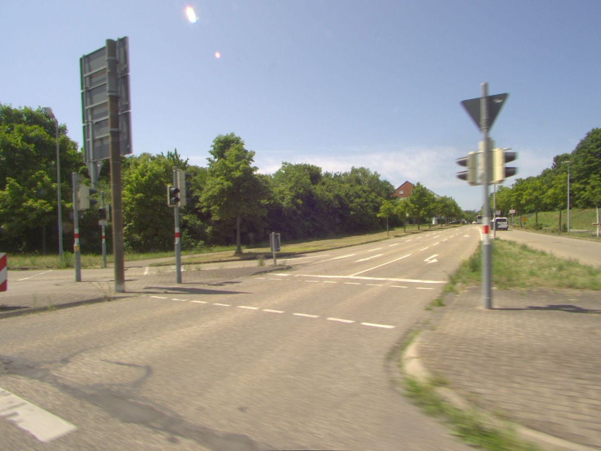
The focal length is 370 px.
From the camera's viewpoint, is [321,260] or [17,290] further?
[321,260]

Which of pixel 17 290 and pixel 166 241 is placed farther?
pixel 166 241

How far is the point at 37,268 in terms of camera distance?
17.5m

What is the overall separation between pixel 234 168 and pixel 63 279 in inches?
508

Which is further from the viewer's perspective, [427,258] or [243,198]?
[243,198]

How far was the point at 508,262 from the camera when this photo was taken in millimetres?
14464

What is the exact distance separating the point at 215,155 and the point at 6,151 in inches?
649

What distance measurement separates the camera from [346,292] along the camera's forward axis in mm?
9294

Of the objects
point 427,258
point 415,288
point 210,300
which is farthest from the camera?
point 427,258

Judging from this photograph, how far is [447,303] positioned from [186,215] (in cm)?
3116

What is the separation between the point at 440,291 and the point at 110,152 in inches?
382

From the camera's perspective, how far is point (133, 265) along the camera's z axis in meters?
19.7

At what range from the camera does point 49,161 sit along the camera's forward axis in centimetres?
2919

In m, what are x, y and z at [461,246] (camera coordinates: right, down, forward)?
(11.75, 1.50, 26.77)

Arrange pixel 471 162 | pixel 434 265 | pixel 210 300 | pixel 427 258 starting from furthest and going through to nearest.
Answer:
1. pixel 427 258
2. pixel 434 265
3. pixel 210 300
4. pixel 471 162

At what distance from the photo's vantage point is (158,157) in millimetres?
38793

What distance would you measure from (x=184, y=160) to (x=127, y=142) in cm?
2995

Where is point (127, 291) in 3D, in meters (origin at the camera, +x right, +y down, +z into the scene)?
(-4.63, 1.69, 9.93)

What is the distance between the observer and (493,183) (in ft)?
22.8

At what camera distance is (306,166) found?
60834 mm

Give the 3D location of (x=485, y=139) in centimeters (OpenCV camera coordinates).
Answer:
(351, -157, 699)

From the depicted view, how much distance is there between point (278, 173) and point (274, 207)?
41.6 feet

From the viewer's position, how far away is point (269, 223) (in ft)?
139
